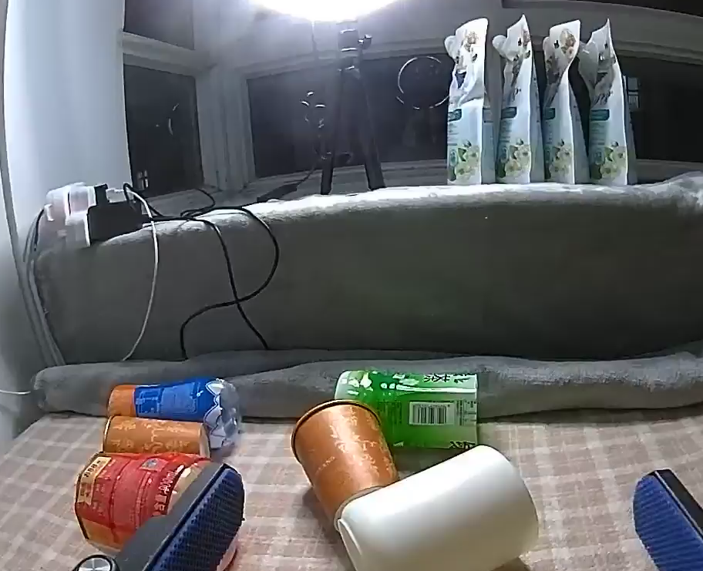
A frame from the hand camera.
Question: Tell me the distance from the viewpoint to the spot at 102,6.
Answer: Maybe 0.685 m.

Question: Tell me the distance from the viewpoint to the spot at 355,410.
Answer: Maybe 0.335 m.

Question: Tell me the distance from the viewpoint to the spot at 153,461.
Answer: Maybe 0.265 m.

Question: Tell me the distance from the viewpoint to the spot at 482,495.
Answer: Maybe 0.223 m.

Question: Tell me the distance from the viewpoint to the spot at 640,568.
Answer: Maybe 0.207 m.

